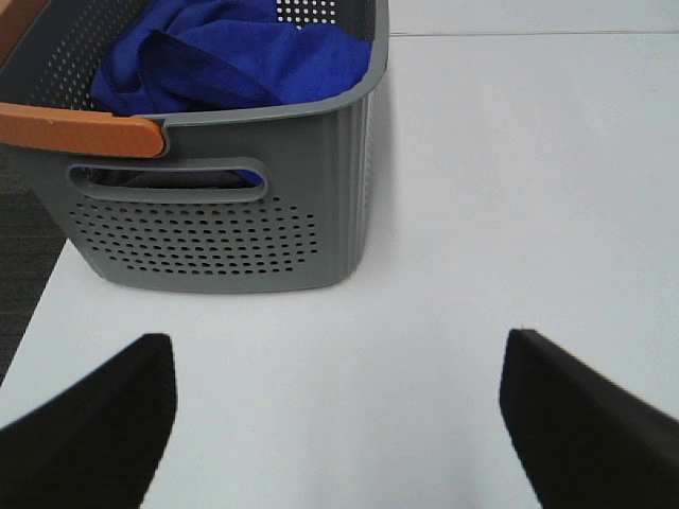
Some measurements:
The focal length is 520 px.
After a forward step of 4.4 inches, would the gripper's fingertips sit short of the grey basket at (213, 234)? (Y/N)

Y

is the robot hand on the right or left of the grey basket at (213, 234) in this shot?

Right

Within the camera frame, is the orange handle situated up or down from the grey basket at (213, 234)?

Up

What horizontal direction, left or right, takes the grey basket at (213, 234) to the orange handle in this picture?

Left

